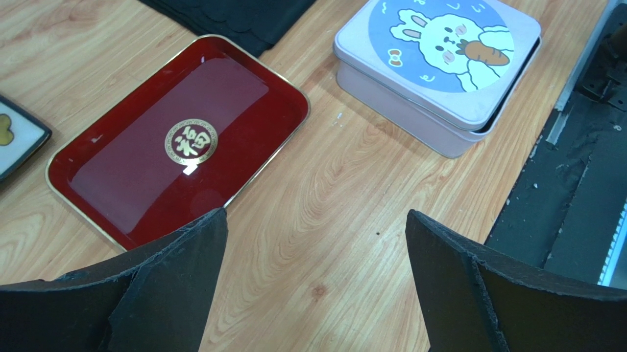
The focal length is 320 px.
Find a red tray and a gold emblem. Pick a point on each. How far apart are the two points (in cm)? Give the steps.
Red tray: pixel (159, 164), depth ≈ 33.2 cm
Gold emblem: pixel (192, 135), depth ≈ 34.7 cm
Difference in the image plane ≈ 4.4 cm
Depth difference = 34.7 - 33.2 = 1.5 cm
Distance = sqrt(difference in the image plane^2 + depth difference^2) = sqrt(4.4^2 + 1.5^2) = 4.6 cm
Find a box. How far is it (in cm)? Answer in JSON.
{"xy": [436, 55], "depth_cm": 33.9}
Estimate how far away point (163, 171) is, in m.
0.330
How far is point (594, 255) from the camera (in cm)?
34.1
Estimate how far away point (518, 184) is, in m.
0.367
